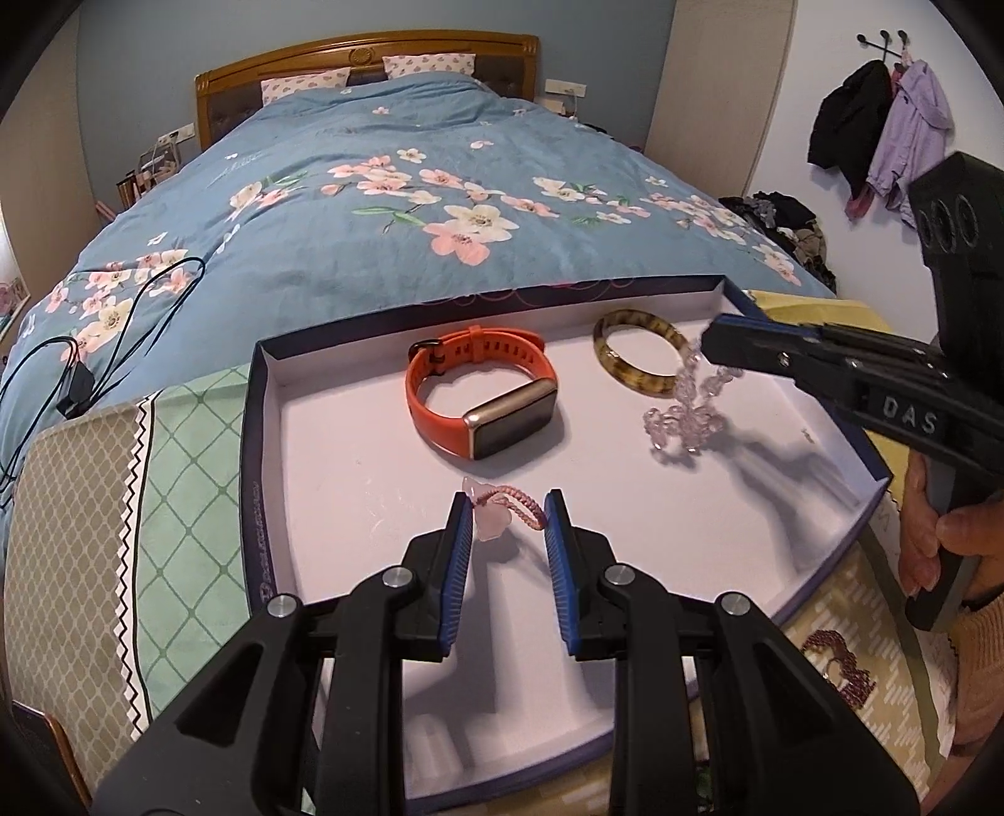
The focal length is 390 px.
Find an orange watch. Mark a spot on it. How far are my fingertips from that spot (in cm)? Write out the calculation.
Where the fingertips would meet: pixel (505, 505), depth: about 13.1 cm
Orange watch: pixel (493, 426), depth: about 14.7 cm
Ahead = object depth - fingertip depth = 14.7 - 13.1 = 1.6 cm
Right of the fingertips: about -0.5 cm
Down from the fingertips: about -2.6 cm
Straight-line distance = sqrt(ahead^2 + right^2 + down^2) = sqrt(1.6^2 + (-0.5)^2 + (-2.6)^2) = 3.1 cm
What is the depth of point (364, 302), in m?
0.339
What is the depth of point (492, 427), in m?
0.147
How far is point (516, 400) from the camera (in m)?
0.150
